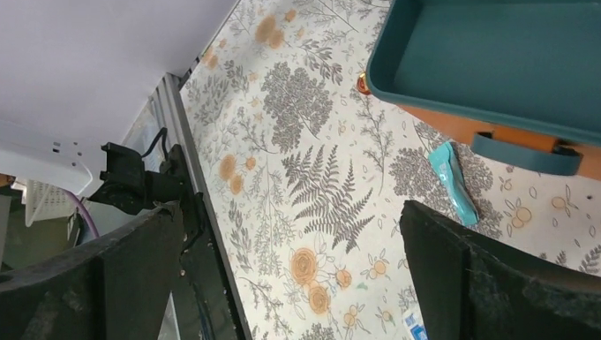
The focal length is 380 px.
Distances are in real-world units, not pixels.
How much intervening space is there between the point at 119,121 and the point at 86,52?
7.38 inches

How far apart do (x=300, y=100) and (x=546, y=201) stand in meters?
0.302

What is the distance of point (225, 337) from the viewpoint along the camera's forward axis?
495 mm

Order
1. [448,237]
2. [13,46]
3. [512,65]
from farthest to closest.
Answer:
[13,46], [512,65], [448,237]

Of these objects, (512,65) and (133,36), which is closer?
(512,65)

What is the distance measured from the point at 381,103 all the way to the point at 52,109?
728 mm

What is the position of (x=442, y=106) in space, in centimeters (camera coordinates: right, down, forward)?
(7.8, -3.5, 21.1)

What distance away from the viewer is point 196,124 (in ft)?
2.210

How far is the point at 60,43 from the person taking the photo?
2.293 ft

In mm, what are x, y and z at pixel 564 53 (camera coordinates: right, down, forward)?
(137, -61, 197)

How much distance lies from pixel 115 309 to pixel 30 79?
830 millimetres

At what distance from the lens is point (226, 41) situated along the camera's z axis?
664mm

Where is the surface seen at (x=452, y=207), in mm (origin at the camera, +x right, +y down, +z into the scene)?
(130, 32, 329)

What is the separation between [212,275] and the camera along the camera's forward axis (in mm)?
543

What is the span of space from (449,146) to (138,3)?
633mm

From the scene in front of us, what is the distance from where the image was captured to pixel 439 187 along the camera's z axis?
0.340 metres

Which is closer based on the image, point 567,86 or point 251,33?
point 567,86

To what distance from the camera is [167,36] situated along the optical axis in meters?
0.761

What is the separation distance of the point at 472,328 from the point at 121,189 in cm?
53.7

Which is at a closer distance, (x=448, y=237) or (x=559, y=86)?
(x=448, y=237)

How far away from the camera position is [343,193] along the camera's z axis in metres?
0.413

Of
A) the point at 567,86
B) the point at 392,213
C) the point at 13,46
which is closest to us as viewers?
the point at 567,86

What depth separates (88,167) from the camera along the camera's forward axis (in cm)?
50.3
